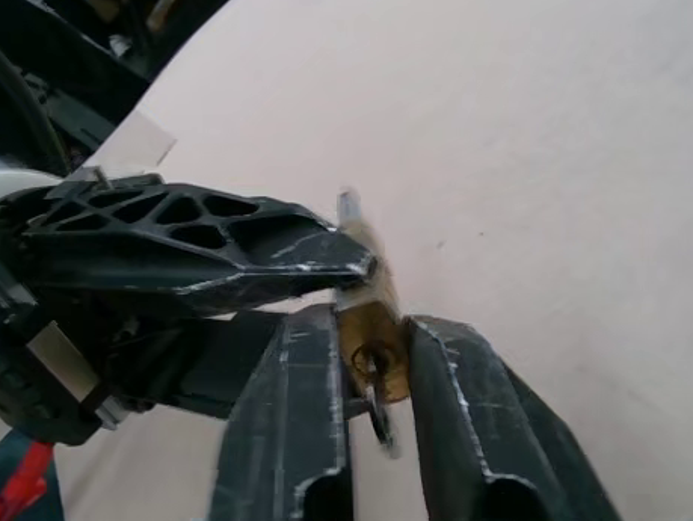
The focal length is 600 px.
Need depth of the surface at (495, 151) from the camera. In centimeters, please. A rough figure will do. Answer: Roughly 25 cm from the viewpoint.
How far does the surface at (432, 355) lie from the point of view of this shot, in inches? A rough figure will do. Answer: 3 in, roughly.
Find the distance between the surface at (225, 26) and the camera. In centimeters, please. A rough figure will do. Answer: It's about 52 cm away.
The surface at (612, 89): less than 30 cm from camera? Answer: Yes
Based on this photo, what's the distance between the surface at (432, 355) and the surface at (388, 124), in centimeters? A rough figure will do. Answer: Roughly 23 cm.
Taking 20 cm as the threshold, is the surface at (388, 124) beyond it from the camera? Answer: Yes
